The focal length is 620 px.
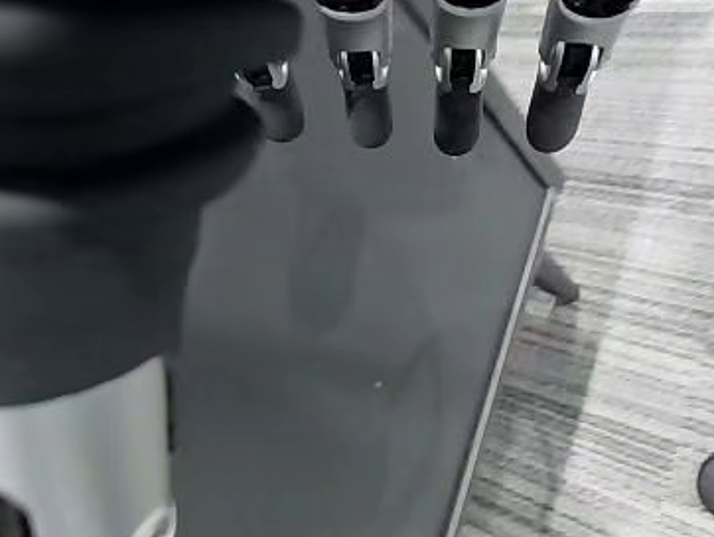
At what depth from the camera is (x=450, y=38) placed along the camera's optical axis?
14.6 cm

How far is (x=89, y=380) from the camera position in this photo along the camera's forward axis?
6.4 cm

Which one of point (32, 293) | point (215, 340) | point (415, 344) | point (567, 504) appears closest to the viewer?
point (32, 293)

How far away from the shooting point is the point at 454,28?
141 millimetres

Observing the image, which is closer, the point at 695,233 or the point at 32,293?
the point at 32,293

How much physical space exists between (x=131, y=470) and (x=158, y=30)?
4.7 centimetres

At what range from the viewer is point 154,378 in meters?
0.071

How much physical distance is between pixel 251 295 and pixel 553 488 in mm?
509

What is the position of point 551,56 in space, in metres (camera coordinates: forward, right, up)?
(0.140, 0.044, 0.048)

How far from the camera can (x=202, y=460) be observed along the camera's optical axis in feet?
0.662

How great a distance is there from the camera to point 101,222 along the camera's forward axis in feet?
0.188

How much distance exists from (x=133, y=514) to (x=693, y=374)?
1.986 ft

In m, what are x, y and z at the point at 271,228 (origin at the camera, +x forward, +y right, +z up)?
(0.204, -0.028, 0.013)

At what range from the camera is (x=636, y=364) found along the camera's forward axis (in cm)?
59.5

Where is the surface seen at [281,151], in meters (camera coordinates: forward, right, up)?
(0.200, -0.024, 0.037)

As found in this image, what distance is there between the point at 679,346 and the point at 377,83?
0.537m

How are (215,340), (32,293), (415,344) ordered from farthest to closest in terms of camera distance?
(415,344), (215,340), (32,293)

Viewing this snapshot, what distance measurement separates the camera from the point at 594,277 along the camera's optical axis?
0.643m

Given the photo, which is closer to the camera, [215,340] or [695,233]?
[215,340]

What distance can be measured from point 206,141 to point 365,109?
104 mm

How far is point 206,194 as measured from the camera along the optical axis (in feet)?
0.215

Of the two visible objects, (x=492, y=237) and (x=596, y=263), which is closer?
(x=492, y=237)

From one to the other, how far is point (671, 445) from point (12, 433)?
61.4cm
